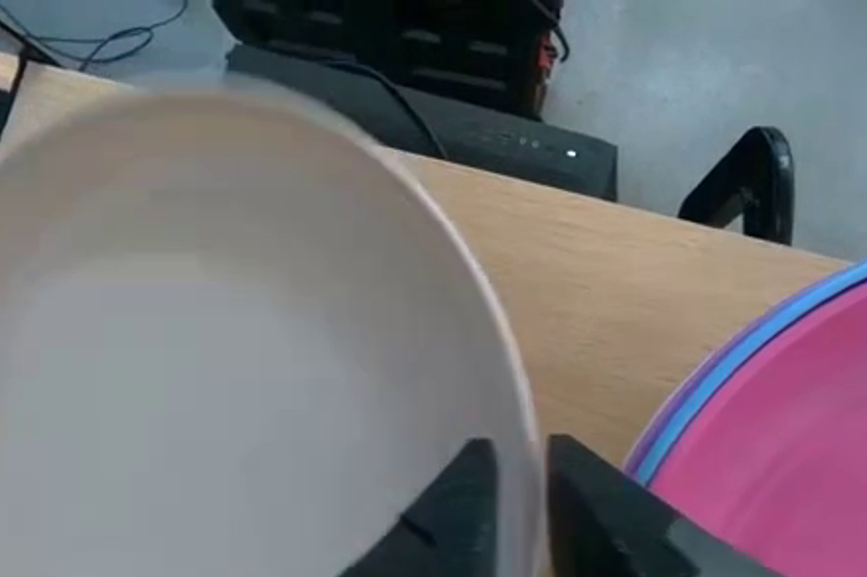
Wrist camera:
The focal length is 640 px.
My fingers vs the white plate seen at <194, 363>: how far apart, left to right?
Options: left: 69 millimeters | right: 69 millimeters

left: 69 millimeters

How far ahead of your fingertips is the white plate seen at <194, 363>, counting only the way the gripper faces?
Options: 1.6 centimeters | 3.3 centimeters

3.3 centimeters

